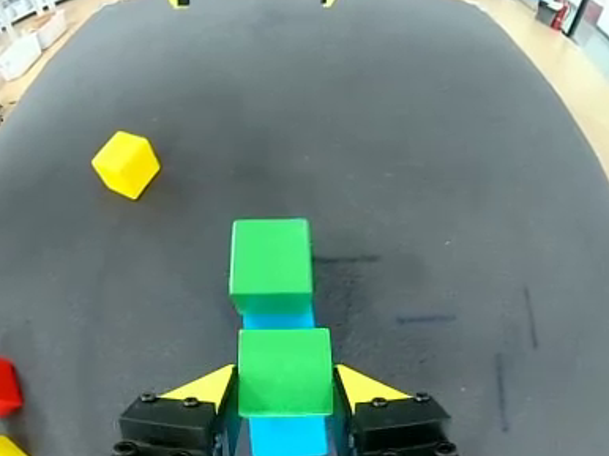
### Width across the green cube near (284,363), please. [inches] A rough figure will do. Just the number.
1

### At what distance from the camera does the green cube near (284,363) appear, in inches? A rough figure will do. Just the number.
4

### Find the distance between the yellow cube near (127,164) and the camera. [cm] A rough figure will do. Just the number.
18

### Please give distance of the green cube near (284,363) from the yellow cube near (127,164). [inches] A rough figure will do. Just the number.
6

